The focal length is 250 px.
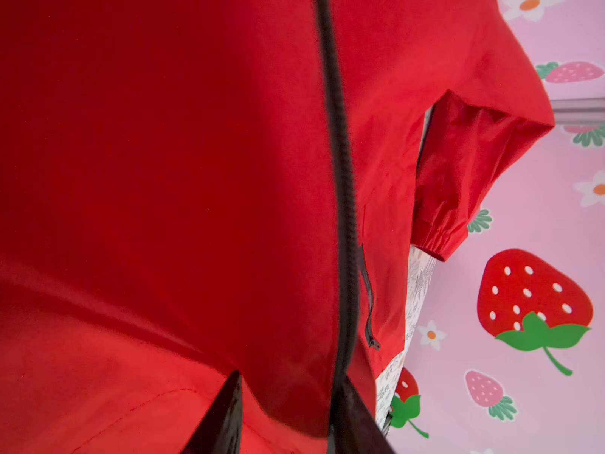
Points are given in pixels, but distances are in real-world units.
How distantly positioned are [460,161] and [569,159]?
0.371 meters

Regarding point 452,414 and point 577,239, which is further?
point 452,414

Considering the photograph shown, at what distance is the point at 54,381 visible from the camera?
0.088 m

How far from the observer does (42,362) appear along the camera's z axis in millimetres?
84

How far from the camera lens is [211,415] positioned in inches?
2.69

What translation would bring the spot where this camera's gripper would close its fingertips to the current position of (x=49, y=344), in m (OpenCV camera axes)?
(-0.085, -0.014, -0.009)

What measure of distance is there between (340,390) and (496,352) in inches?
24.69

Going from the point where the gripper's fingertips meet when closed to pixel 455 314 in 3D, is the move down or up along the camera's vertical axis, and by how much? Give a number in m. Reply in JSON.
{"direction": "down", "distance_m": 0.132}

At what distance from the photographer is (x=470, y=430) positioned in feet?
1.840

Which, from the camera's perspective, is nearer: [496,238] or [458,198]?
[458,198]

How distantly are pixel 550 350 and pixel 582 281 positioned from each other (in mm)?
129

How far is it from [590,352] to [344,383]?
629 mm

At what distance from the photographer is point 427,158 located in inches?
11.33

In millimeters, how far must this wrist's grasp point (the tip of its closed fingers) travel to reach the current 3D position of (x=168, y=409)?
81

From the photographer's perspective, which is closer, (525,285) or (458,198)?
(458,198)

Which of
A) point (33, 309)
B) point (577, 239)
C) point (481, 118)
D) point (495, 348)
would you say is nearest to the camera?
point (33, 309)

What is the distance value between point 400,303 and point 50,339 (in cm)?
33.3

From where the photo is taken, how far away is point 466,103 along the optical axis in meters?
0.261

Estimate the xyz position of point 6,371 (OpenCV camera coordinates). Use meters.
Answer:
(-0.096, 0.044, 0.077)

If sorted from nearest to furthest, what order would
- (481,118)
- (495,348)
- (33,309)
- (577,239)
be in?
(33,309) < (481,118) < (577,239) < (495,348)

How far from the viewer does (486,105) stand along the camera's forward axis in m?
0.252

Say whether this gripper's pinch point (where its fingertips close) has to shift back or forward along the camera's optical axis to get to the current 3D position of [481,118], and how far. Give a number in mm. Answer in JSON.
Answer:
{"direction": "forward", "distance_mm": 173}

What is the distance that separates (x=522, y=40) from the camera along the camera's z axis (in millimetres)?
369

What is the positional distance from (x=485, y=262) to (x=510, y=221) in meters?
0.089

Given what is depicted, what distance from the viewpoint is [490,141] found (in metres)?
0.278

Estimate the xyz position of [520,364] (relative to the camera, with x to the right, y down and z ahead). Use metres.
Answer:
(0.428, 0.253, 0.510)

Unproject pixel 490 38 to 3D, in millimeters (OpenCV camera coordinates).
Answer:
(137, -129, 194)
